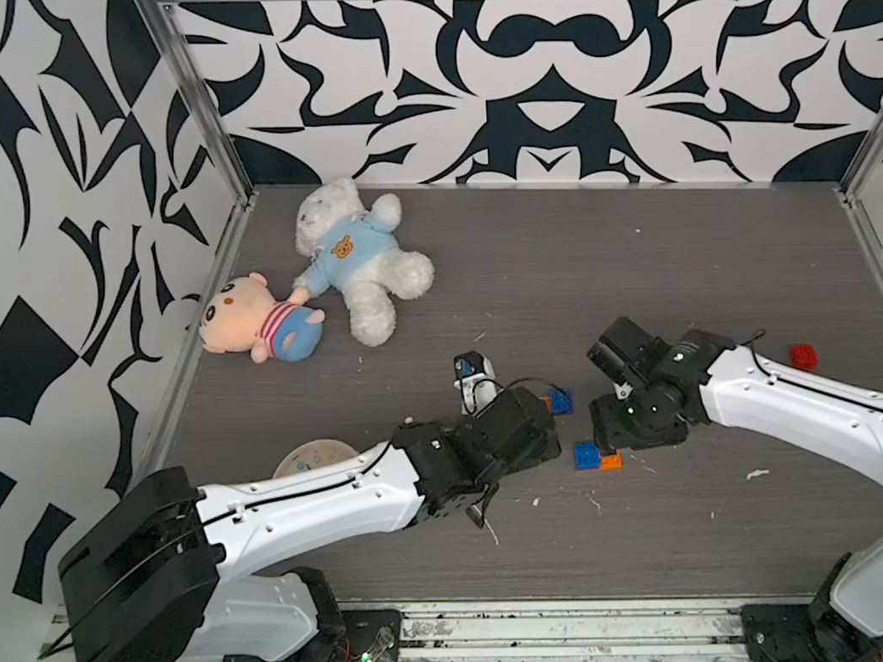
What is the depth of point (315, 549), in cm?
51.0
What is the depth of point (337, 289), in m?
1.035
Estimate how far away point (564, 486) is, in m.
0.872
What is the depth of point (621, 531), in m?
0.839
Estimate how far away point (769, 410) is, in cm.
55.1
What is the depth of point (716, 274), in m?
1.120
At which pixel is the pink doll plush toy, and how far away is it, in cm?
(291, 331), 93.8 cm
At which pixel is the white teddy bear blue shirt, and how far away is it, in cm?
(368, 268), 101.6 cm
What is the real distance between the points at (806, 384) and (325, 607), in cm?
52.0
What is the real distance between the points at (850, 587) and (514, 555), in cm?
38.6
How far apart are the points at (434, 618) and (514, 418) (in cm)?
33.9
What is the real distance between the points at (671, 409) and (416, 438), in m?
0.244
